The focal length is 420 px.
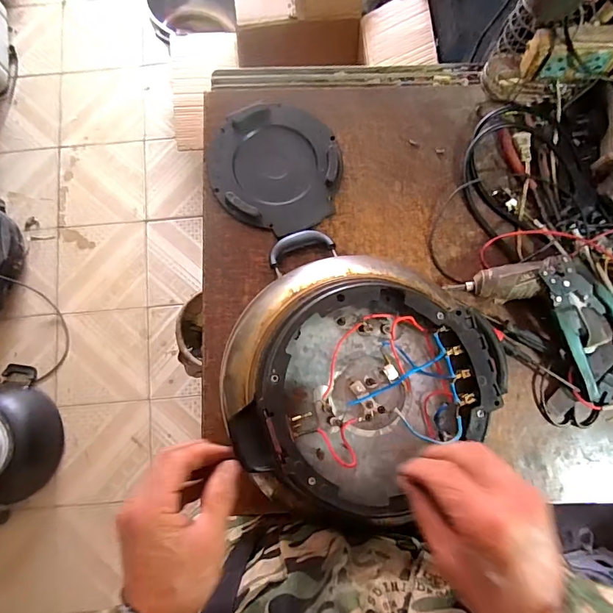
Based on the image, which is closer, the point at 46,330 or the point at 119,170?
the point at 46,330

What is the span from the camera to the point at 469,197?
604 millimetres

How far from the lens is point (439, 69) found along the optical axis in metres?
0.659

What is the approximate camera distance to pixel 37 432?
1.246 meters

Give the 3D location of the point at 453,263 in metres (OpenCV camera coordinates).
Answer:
(0.207, -0.060, 0.595)

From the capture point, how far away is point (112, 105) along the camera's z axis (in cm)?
153.1

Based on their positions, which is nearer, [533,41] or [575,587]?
[575,587]

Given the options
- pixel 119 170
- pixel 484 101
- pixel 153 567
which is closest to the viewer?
pixel 153 567

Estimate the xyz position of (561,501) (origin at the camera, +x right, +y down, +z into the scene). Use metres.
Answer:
(0.330, 0.252, 0.549)

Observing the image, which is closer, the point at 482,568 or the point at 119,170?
the point at 482,568

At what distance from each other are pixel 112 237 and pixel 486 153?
1.223 meters

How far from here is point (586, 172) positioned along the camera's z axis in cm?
60.4

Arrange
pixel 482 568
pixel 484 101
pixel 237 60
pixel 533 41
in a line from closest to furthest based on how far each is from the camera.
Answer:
pixel 482 568 → pixel 533 41 → pixel 484 101 → pixel 237 60

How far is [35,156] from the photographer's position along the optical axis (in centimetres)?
146.0

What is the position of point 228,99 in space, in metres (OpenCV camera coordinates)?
(-0.115, -0.305, 0.626)

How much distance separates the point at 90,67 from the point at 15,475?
4.550 feet

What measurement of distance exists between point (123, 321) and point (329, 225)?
1000 mm

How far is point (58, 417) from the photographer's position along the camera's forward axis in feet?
4.214

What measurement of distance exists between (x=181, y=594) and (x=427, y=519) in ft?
0.581

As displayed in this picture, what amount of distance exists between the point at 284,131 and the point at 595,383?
21.22 inches

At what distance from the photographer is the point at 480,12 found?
892 mm

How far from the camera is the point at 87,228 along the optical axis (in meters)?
1.428

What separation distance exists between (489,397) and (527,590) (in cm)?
15.3
